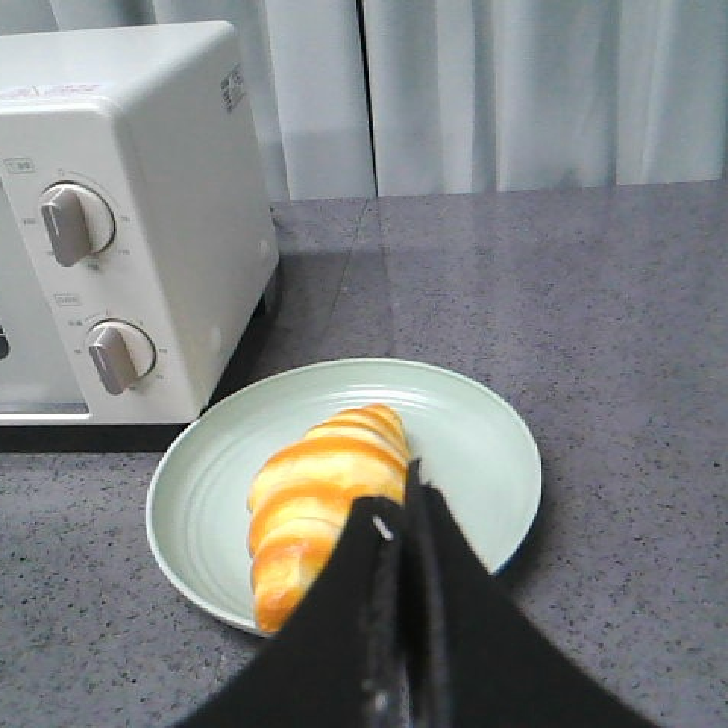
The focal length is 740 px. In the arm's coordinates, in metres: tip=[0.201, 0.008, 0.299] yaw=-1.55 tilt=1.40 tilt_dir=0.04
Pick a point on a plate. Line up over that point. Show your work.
Plate: pixel (466, 442)
Spot straight below the gripper: below the picture
Offset right in the picture ≈ 0.020 m
Offset up in the picture ≈ 0.245 m
Picture right, in the arm's axes = (cos(yaw), sin(yaw)) = (cos(-1.55), sin(-1.55)) = (0.021, -1.000)
Picture up, in the arm's axes = (-sin(yaw), cos(yaw)) = (1.000, 0.021)
Move = offset right · picture right + offset up · picture up = 0.020 · (0.021, -1.000) + 0.245 · (1.000, 0.021) = (0.245, -0.015) m
Target = tip + move = (0.201, 0.008) + (0.245, -0.015) = (0.446, -0.007) m
Distance to move = √(0.245² + (-0.015)²) = 0.245 m
Lined up already (within 0.02 m)? 0.245 ≥ 0.02, so no
